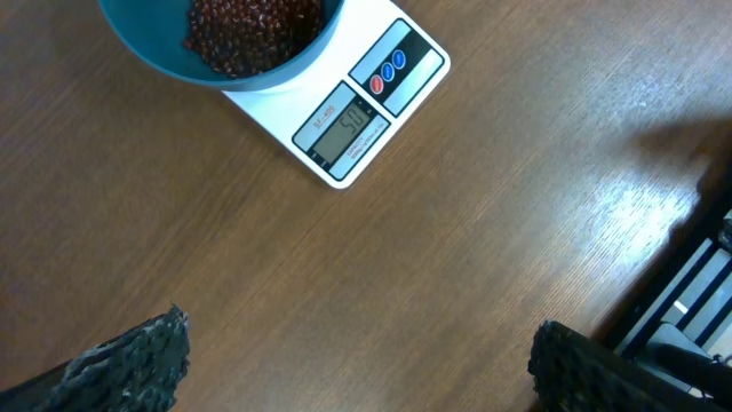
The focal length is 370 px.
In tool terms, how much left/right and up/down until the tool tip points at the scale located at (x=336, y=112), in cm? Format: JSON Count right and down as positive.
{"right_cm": -2.6, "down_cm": -0.5}
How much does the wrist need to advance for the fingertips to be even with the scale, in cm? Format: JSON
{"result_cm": 24.7}
